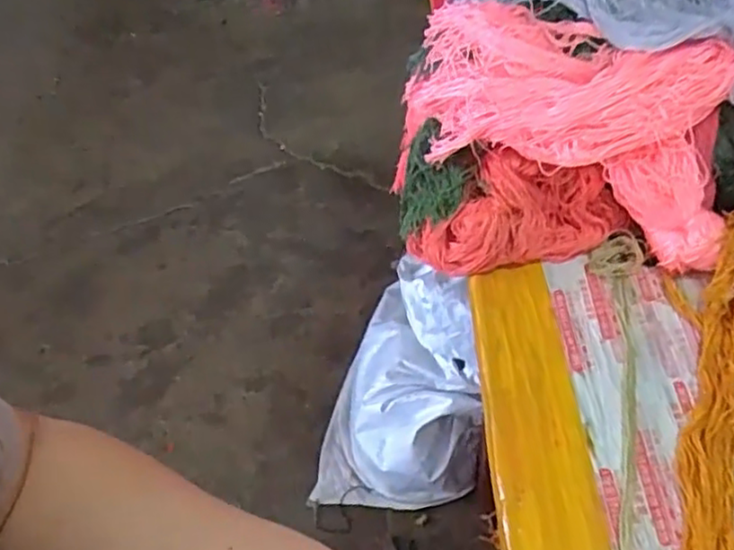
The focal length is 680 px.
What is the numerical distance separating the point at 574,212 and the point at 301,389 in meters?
0.757

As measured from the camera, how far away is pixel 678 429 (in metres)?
0.472

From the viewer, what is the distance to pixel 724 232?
1.760 ft

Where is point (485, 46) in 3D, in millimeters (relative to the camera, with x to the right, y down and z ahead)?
(100, -194, 571)

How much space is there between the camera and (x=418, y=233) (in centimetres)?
61.8

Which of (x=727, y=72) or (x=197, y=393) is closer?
(x=727, y=72)

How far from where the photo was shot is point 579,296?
558mm

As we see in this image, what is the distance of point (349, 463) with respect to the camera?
3.670 feet

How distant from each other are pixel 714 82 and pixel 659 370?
224mm

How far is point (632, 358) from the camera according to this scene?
0.514 metres

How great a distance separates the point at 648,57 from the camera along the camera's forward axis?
21.46 inches

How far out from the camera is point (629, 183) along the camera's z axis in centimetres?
55.4

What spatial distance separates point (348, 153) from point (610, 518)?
1.374 metres

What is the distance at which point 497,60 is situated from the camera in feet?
1.859

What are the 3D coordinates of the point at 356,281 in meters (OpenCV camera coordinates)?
(-0.023, 0.012, 1.374)

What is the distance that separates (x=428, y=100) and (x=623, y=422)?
32.1 cm

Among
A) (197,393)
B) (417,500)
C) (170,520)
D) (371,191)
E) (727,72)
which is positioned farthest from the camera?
(371,191)

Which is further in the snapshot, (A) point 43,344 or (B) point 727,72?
(A) point 43,344

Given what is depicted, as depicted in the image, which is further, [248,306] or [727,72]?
[248,306]

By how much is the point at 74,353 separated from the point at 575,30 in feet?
3.686

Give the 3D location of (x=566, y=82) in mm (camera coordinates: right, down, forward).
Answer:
(161, -156, 548)

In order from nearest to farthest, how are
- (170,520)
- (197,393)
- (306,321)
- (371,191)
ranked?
(170,520) → (197,393) → (306,321) → (371,191)

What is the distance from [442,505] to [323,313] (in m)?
0.444
